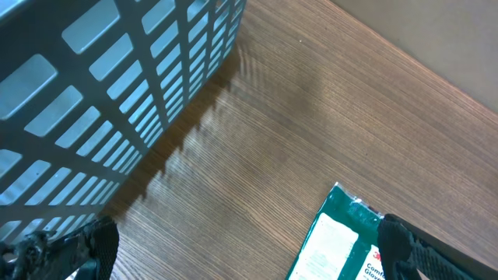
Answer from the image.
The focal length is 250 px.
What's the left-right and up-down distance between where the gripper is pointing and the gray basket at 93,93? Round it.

Left 8 cm; up 4 cm

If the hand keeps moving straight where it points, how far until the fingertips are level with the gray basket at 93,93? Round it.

5 cm

